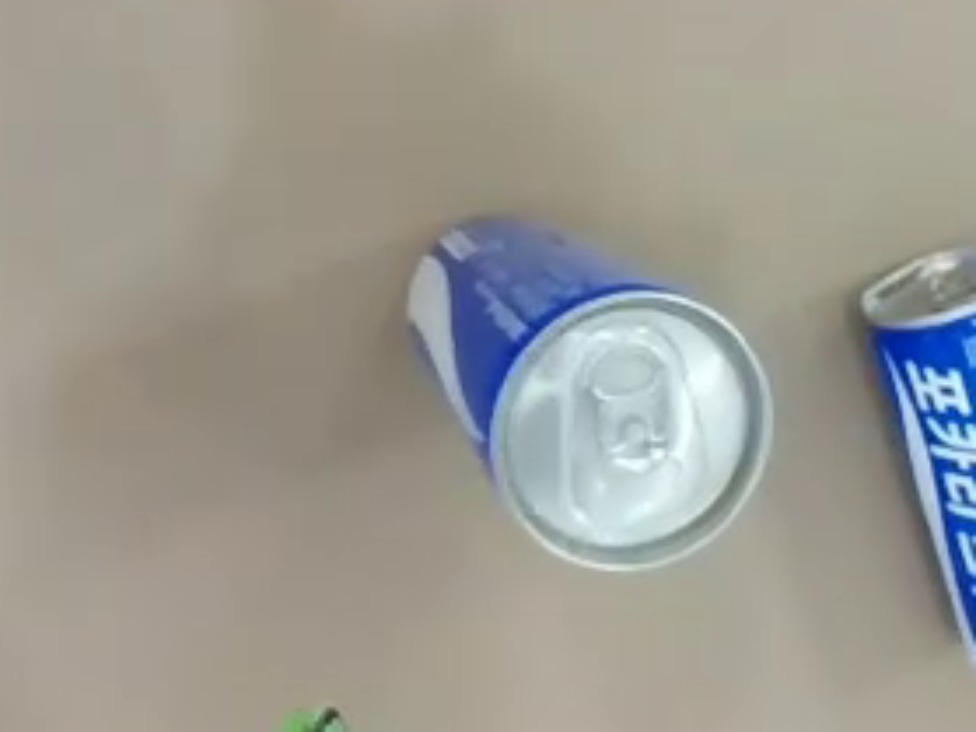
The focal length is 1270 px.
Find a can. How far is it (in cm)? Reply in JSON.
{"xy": [606, 397], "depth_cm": 22.1}
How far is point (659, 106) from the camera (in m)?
0.348
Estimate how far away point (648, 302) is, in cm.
22.1
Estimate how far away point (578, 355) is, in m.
0.218
